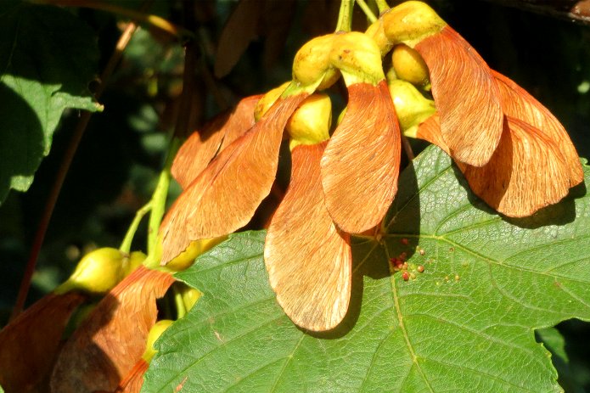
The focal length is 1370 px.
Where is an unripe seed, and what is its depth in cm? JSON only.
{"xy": [97, 272], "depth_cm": 25.7}
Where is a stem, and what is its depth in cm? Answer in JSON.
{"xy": [65, 170], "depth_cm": 28.3}
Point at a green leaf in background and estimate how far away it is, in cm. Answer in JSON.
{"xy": [404, 372], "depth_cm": 22.4}
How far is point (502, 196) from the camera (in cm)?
22.2
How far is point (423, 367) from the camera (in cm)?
22.3
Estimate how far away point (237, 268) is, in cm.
22.8
